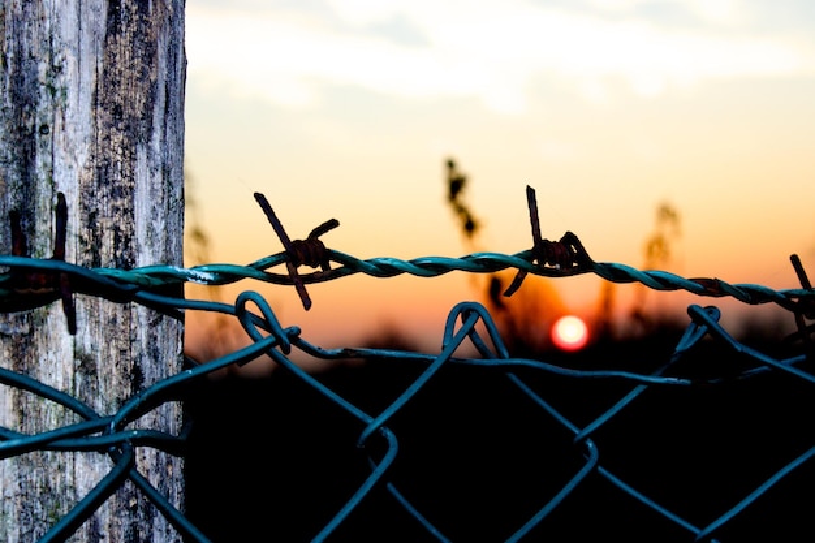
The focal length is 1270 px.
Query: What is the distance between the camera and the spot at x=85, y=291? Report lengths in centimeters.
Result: 35.0 centimeters
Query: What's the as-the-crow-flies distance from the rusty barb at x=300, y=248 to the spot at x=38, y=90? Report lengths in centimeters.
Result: 8.8 centimeters
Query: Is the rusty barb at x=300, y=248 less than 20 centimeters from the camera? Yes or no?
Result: no
